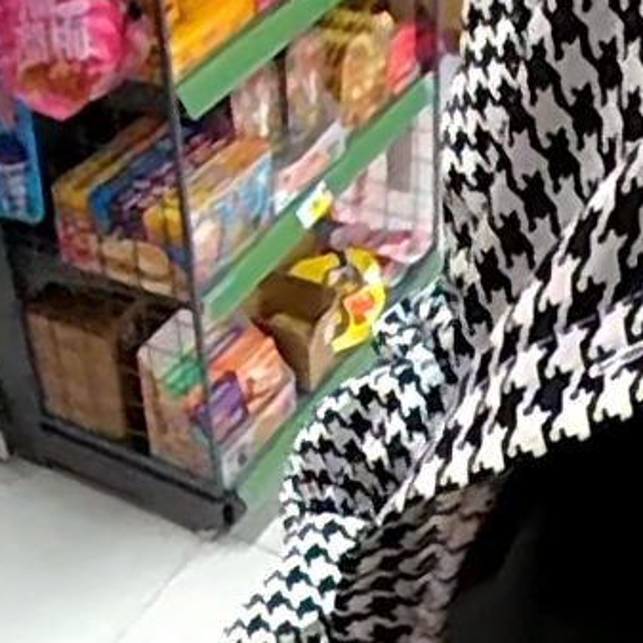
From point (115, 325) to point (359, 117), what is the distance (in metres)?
0.474

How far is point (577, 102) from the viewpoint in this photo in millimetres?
260

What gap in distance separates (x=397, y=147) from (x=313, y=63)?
0.308 m

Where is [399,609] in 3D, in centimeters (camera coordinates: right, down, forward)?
(2.3, 8.3, 33.9)

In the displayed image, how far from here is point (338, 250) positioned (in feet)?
6.535

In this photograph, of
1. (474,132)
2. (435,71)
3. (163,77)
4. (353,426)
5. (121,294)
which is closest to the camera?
(474,132)

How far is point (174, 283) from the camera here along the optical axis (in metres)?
1.505

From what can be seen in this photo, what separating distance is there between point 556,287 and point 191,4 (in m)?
1.149

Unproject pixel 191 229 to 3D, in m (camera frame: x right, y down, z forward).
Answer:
(-0.162, -0.113, 1.494)

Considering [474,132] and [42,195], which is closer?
[474,132]

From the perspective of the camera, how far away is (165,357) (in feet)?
5.277

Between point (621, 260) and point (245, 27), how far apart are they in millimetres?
1252

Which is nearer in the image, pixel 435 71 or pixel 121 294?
pixel 121 294

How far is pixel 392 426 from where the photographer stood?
0.406 meters

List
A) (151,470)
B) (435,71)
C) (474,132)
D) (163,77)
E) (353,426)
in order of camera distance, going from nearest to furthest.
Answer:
(474,132) < (353,426) < (163,77) < (151,470) < (435,71)

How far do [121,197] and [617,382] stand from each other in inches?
51.87

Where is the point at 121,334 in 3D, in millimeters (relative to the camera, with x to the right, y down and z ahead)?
(-278, 19, 1650)

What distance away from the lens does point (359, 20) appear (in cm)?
172.0

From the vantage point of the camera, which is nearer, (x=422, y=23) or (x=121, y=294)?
(x=121, y=294)

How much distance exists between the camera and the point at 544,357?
0.252m

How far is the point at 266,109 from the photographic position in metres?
1.597

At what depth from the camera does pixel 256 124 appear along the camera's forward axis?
62.42 inches

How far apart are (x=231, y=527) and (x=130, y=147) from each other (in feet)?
1.885
